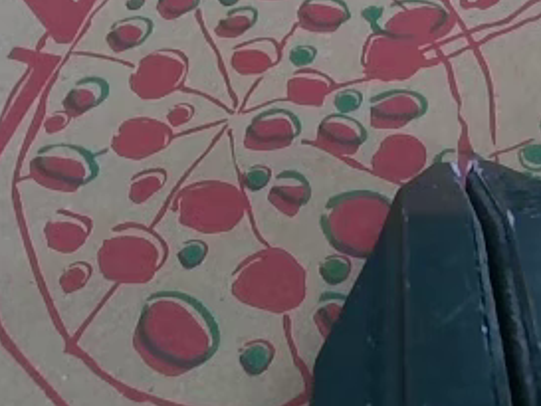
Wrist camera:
Say the depth of pixel (522, 94). Report lengths in m. Format: JSON
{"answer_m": 0.113}

How far into the scene is pixel (14, 153), counting from the camera? Report lengths in m. Format: JSON
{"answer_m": 0.125}

Between pixel (60, 335) and pixel (401, 157), what's the distance? Report lengths in m. Format: JSON
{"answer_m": 0.050}

Work out which of pixel (153, 22) and pixel (60, 335) is closer to the camera. Format: JSON
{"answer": "pixel (60, 335)"}

